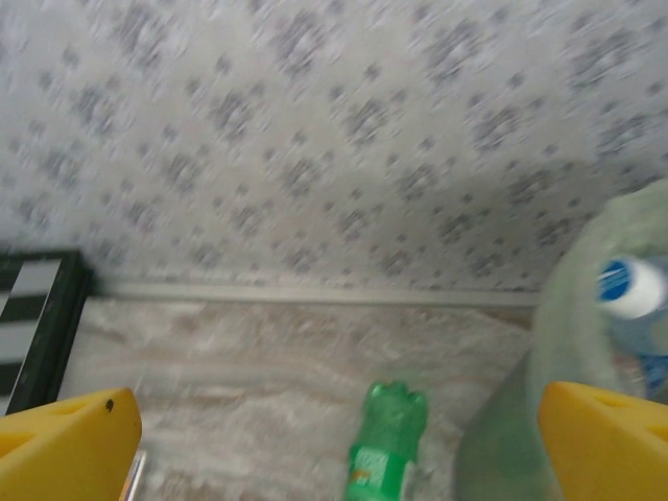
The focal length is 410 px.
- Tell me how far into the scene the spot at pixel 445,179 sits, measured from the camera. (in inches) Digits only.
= 15.9
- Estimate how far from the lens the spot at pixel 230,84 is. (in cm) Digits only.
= 32.6
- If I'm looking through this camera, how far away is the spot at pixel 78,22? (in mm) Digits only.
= 289
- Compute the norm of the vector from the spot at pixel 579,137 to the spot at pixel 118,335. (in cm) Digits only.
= 51.8
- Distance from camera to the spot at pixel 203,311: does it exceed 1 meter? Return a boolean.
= false
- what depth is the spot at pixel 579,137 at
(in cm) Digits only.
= 36.6
